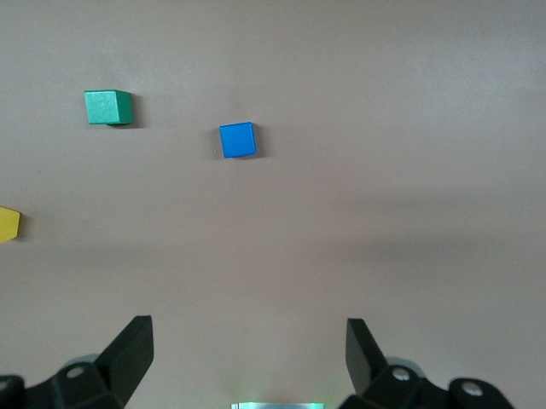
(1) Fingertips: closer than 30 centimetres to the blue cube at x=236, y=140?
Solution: Nope
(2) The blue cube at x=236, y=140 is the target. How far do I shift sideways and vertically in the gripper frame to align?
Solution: Left: 4.5 centimetres; up: 12.0 centimetres
